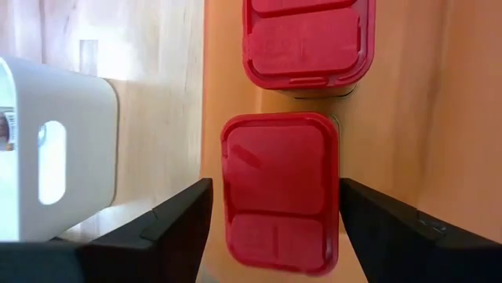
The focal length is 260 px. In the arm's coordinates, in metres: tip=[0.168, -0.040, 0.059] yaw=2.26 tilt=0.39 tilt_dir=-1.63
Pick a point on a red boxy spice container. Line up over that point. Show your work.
Red boxy spice container: pixel (279, 146)
Spot straight below the gripper: (276, 188)
Error right in the picture ~ 0.004 m
Error up in the picture ~ 0.019 m
Picture right, in the arm's axes = (cos(yaw), sin(yaw)) = (cos(2.26), sin(2.26)) = (-0.636, 0.772)
Picture up, in the arm's axes = (-sin(yaw), cos(yaw)) = (-0.772, -0.636)
Move = error right * picture right + error up * picture up = 0.004 * (-0.636, 0.772) + 0.019 * (-0.772, -0.636) = (-0.017, -0.009) m
Goal = tip + move = (0.168, -0.040) + (-0.017, -0.009) = (0.151, -0.049) m
Length of the move = sqrt((-0.017)**2 + (-0.009)**2) = 0.019 m
Lined up to begin with (within 0.02 m)? 0.019 < 0.02, so yes
